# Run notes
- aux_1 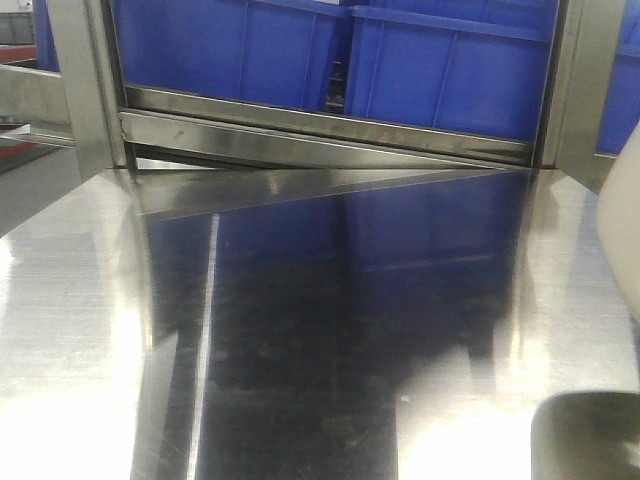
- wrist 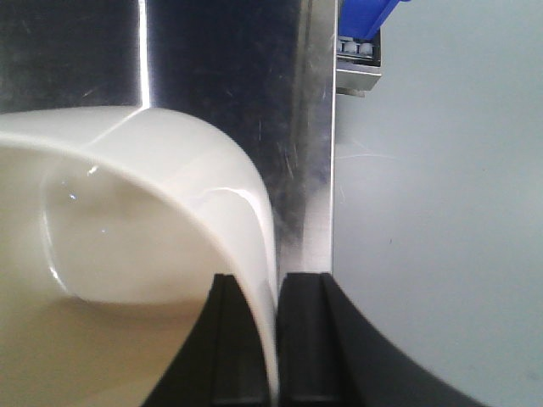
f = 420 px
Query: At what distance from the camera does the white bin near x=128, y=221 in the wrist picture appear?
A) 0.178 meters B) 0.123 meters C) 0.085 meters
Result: A)
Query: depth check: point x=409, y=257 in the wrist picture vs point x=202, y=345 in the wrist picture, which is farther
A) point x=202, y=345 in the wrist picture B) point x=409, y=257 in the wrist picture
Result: B)
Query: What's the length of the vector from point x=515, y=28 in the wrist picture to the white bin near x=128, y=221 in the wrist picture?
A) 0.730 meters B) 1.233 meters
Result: B)
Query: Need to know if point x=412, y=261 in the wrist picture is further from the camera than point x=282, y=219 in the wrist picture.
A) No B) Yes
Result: B)
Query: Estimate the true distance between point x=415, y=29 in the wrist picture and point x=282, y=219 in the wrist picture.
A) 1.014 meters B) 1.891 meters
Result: A)
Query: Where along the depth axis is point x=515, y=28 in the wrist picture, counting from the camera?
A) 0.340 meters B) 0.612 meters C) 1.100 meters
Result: C)
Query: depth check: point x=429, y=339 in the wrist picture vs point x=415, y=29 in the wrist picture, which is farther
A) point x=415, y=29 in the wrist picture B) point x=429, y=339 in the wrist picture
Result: A)
